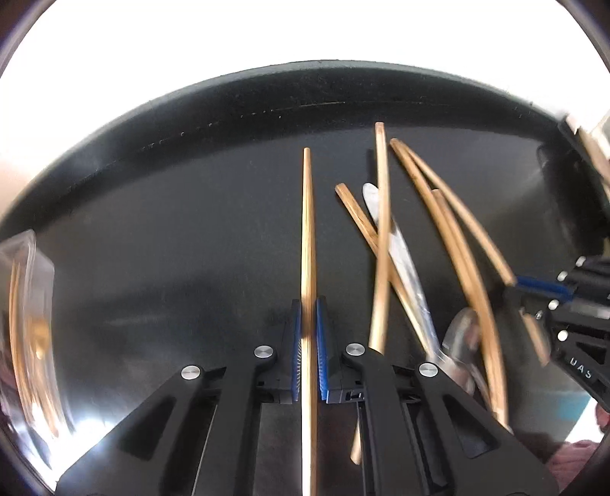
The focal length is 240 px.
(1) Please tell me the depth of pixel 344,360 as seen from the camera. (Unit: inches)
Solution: It's 3.1 in away.
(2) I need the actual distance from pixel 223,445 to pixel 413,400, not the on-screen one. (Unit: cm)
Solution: Roughly 6.1 cm.
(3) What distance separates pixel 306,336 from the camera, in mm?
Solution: Roughly 113 mm.
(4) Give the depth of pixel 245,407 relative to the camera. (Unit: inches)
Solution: The camera is 2.2 in from pixel 245,407.
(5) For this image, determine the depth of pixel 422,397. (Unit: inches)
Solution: Approximately 2.3 in.
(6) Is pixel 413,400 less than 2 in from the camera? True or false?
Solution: False.
